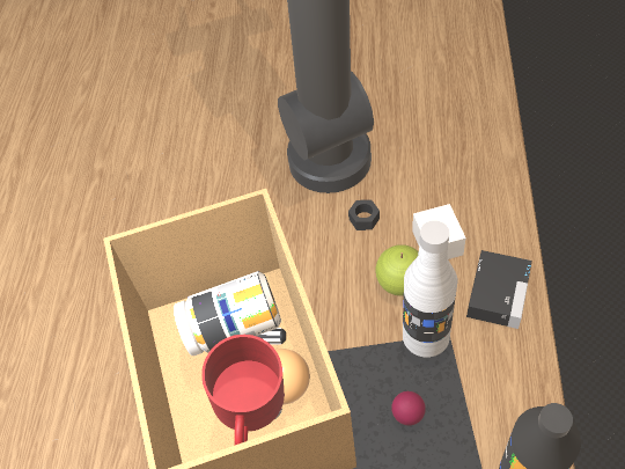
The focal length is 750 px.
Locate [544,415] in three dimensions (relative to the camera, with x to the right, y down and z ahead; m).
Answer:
(0.220, 0.171, 0.705)

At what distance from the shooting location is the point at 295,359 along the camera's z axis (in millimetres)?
883

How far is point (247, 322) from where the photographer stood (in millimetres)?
859

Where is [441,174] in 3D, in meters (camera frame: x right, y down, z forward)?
(0.191, -0.089, 1.105)

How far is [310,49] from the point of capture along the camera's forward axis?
35.40 inches

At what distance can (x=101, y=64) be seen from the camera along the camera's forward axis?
131.0 centimetres

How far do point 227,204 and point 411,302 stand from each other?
0.245 meters

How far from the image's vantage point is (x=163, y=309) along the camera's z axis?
3.306 feet

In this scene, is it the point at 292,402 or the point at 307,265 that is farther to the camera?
the point at 307,265

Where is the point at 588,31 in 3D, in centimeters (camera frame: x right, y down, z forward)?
(92.9, -68.2, 251.9)

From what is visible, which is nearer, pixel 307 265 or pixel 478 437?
pixel 478 437

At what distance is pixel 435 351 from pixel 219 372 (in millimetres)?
271

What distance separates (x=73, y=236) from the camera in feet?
3.601

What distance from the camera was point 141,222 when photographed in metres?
1.101

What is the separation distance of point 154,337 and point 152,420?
22.3 centimetres

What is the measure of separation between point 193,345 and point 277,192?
32.5 cm

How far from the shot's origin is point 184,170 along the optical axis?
115.2 centimetres

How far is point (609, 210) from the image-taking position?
6.887 feet

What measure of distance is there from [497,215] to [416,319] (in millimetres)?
265

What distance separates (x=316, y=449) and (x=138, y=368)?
8.13 inches
